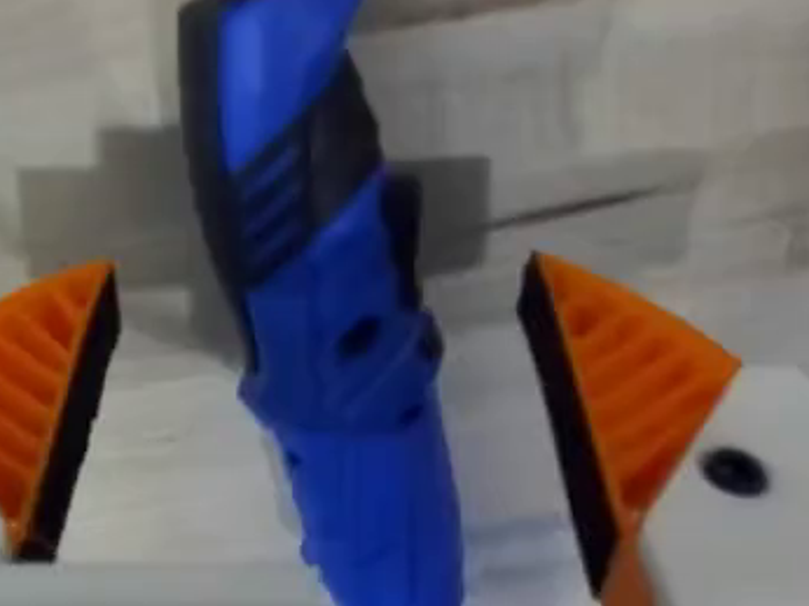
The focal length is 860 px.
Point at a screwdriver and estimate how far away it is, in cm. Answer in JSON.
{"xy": [340, 455], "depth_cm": 22.8}
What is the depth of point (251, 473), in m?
0.277
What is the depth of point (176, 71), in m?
0.222
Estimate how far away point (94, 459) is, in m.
0.269
